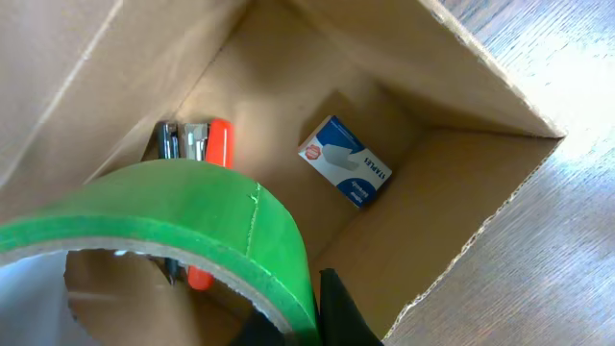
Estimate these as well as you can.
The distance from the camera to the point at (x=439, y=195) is 139 millimeters.
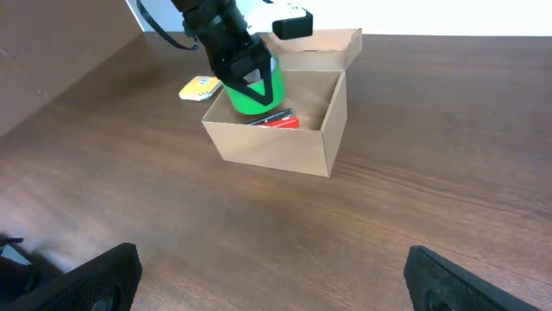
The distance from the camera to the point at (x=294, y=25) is 330 millimeters.
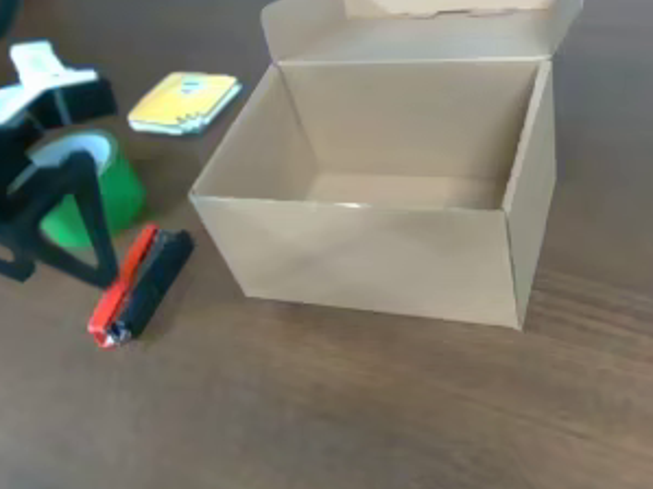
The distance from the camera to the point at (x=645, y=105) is 527 millimeters.
